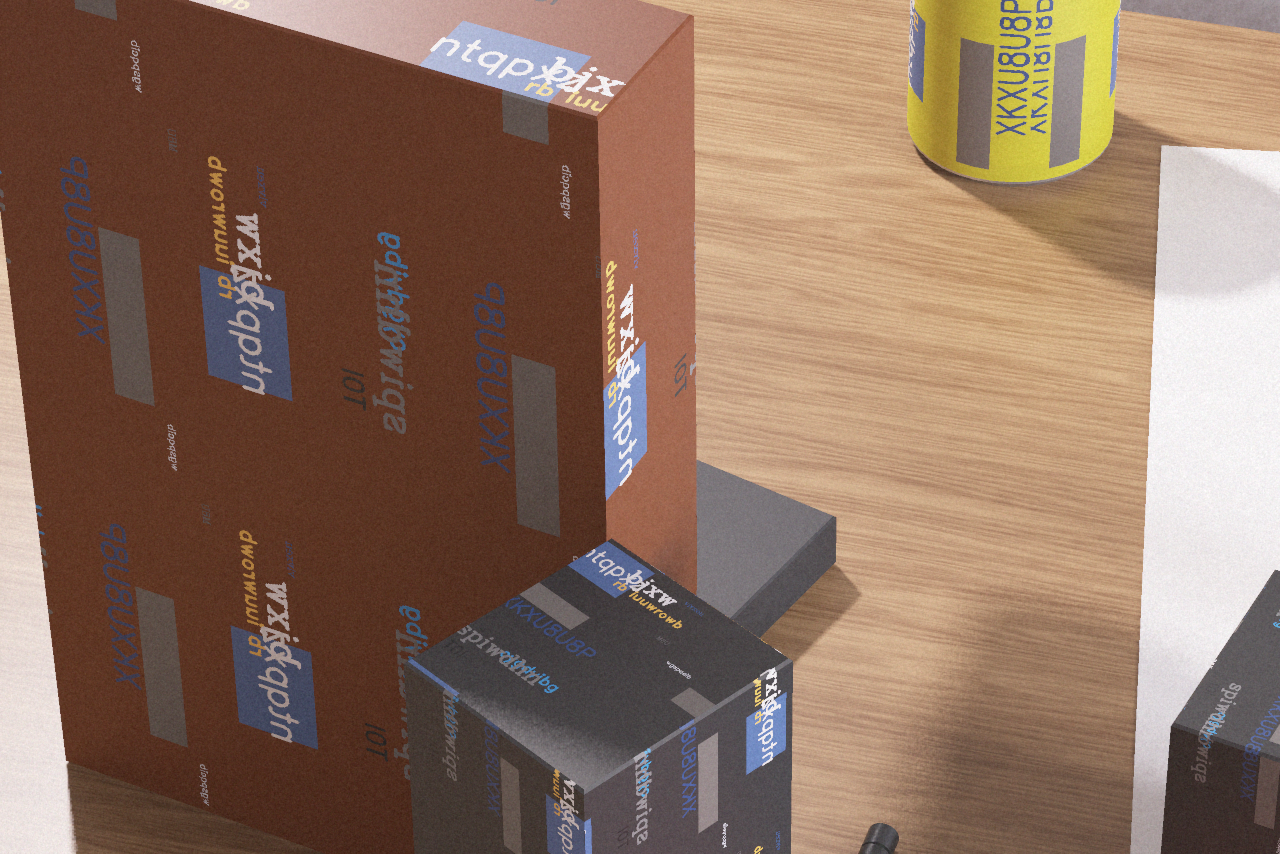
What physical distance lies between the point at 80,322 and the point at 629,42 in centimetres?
20.1

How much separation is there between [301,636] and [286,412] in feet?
0.269

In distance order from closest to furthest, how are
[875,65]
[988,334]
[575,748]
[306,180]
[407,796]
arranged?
[575,748] → [306,180] → [407,796] → [988,334] → [875,65]

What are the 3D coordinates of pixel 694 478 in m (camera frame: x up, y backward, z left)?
(-0.014, -1.297, -0.015)

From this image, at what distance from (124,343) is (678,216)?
171 mm

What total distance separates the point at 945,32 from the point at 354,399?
0.419m

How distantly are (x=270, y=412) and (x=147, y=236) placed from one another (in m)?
0.060

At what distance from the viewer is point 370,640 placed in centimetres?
131.9

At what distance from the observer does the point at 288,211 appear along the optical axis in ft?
4.055

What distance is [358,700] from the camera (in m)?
1.337

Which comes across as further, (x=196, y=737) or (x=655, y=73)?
(x=196, y=737)

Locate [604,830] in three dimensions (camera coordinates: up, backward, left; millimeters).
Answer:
(-99, -1133, 9)

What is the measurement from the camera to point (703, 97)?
1697 millimetres

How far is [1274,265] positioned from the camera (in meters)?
1.611

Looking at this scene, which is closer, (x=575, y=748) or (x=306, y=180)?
(x=575, y=748)

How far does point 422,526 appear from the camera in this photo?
1.282 m

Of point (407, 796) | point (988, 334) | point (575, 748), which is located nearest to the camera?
point (575, 748)

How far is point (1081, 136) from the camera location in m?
1.642

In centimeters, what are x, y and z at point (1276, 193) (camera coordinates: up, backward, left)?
(8.3, -164.5, -22.6)

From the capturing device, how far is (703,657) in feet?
3.797

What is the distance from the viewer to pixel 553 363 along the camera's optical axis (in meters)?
1.222

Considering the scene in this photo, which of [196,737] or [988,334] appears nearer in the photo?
[196,737]

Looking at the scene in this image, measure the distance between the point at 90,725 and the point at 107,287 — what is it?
0.174 meters
